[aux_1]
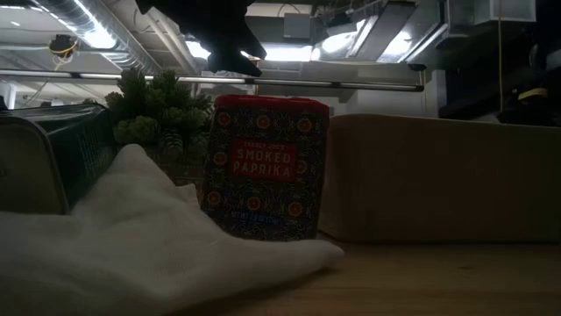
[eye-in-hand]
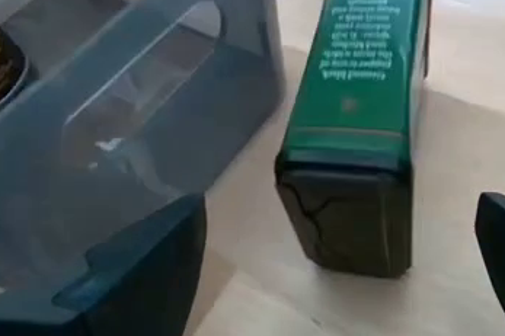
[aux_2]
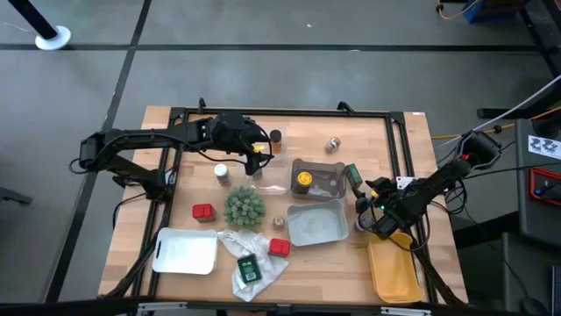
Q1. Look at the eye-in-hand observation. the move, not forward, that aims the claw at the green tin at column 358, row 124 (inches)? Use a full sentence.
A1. In the wrist camera view, aligning the jaws with the green tin at column 358, row 124 takes a move of 0.1 inches to the right and 0.8 inches up.

